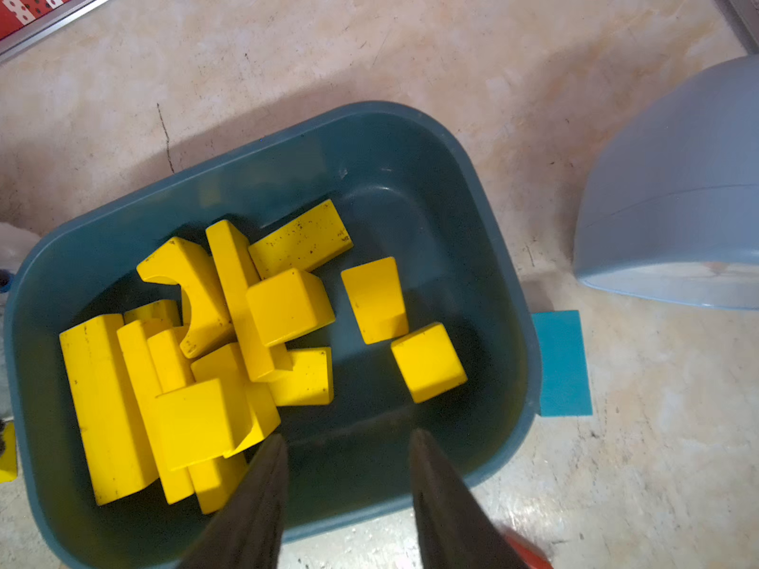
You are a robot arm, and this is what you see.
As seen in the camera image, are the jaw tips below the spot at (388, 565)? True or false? False.
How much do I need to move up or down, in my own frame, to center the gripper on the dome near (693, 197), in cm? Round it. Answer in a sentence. In the end effector frame, the vertical misalignment between the approach axis and the dome near (693, 197) is 6 cm up.
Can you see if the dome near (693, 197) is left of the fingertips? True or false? false
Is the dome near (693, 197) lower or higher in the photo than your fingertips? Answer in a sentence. In the photo, the dome near (693, 197) appears higher than the fingertips.
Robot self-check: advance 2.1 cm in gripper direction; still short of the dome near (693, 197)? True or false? true
